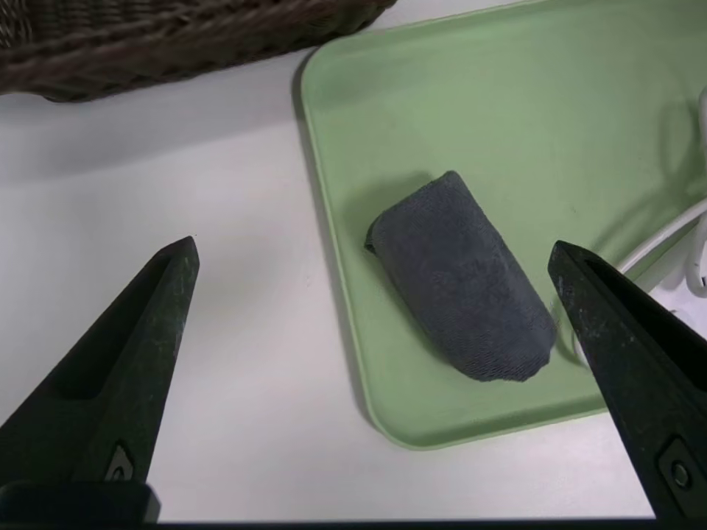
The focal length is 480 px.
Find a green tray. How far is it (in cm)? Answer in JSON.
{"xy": [532, 94], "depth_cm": 31.7}
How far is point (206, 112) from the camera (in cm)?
32.3
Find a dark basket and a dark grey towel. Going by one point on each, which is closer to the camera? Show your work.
Dark basket: at (71, 50), depth ≈ 22.6 cm
Dark grey towel: at (434, 241), depth ≈ 25.5 cm
Comparison: 22.6 < 25.5
Closer: dark basket
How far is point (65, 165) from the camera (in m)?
0.32
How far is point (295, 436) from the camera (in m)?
0.30
